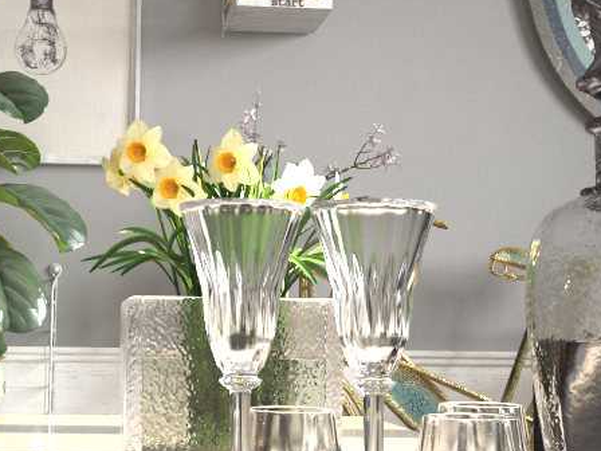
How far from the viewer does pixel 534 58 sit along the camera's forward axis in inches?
137

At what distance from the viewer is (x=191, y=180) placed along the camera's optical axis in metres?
1.15

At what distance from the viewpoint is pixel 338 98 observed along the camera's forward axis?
337cm

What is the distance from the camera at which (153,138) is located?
3.72 feet

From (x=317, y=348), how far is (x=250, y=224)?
0.43 metres

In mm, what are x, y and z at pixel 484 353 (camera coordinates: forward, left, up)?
(3355, -508, -355)

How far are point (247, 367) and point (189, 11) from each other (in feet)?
8.74

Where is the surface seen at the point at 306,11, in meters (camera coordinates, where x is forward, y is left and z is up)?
(3.13, -0.01, 0.56)

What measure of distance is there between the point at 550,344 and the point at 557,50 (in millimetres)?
2859

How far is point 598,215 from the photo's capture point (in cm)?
71

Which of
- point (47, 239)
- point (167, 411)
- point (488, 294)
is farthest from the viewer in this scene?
point (488, 294)

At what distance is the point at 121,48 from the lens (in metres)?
3.25

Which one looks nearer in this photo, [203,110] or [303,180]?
[303,180]

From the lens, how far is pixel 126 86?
128 inches

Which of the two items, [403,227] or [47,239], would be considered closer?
[403,227]

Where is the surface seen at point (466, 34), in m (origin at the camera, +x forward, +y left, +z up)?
(3.45, -0.47, 0.55)

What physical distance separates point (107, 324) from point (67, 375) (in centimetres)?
17

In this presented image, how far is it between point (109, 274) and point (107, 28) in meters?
0.68

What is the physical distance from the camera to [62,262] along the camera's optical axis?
10.5 ft

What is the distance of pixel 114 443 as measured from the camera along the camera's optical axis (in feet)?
4.81

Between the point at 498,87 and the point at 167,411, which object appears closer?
the point at 167,411

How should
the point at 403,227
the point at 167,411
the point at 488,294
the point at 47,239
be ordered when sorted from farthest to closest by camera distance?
1. the point at 488,294
2. the point at 47,239
3. the point at 167,411
4. the point at 403,227

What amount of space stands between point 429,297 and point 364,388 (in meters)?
2.63
